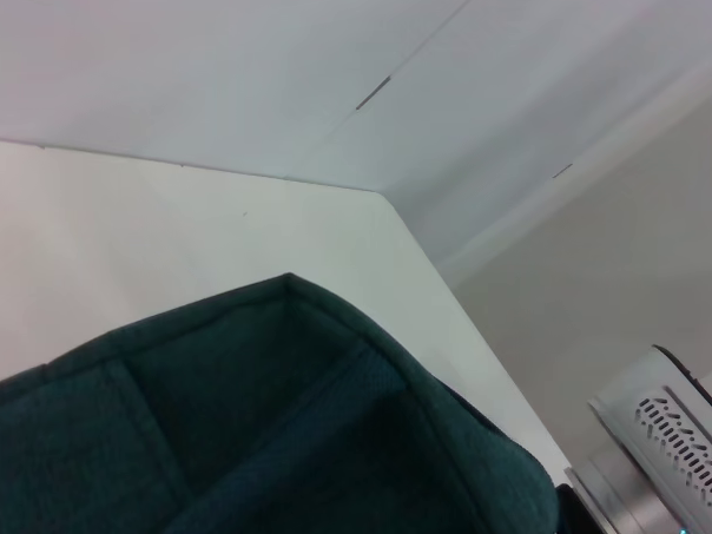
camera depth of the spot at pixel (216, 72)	19.6 in
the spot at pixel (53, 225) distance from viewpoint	17.2 in
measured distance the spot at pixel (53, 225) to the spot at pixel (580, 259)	48.3 in
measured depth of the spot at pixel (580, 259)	58.3 in
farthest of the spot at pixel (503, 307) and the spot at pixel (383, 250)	the spot at pixel (503, 307)
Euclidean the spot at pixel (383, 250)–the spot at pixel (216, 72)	13.6 in
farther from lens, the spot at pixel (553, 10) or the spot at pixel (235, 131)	the spot at pixel (553, 10)
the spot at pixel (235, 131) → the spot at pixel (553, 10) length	13.0 in
